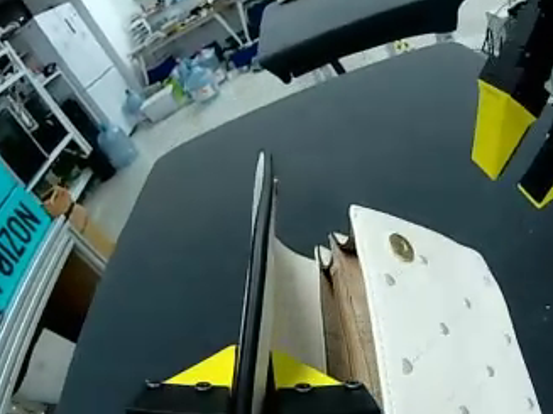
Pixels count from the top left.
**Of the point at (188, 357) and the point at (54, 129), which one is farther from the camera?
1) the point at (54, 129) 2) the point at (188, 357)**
1

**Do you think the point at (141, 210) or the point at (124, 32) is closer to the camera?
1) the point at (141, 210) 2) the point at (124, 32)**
1

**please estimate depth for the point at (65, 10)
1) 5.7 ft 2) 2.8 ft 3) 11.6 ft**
3

